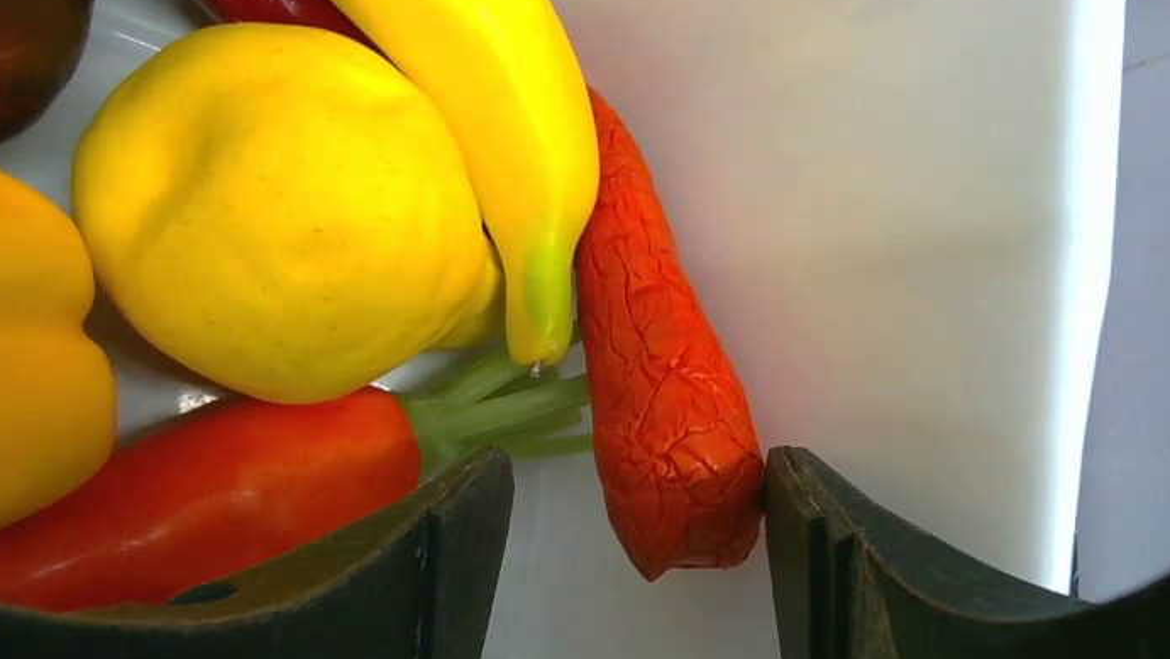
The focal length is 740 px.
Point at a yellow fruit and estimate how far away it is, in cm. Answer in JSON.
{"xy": [273, 202], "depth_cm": 11.9}
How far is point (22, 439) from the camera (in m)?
0.107
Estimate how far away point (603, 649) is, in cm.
19.1
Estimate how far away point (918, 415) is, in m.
0.132
